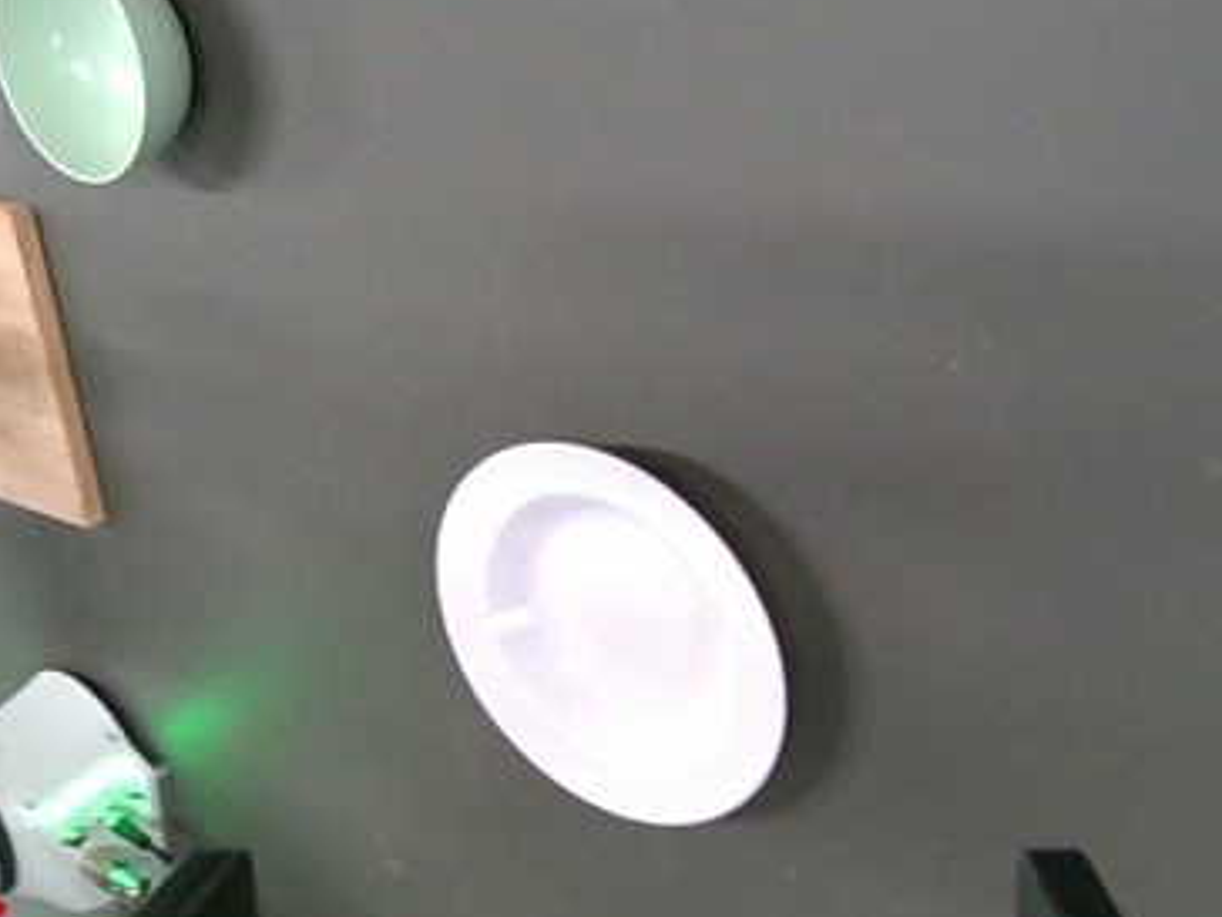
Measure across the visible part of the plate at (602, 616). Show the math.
True size ≈ 22.0 cm
Opposite edges: (460, 482), (759, 782)
Size in pixels = √((759 − 460)² + (782 − 482)²) = 424 px
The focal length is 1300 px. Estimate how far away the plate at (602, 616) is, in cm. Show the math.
Distance = focal length × true size ÷ size in pixels = 1300 × 22.0 ÷ 424 = 67.5 cm
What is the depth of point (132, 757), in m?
1.060
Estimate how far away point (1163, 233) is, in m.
0.483
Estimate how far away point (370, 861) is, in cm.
93.8
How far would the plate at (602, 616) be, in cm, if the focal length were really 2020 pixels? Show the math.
Distance = focal length × true size ÷ size in pixels = 2020 × 22.0 ÷ 424 = 104.8 cm
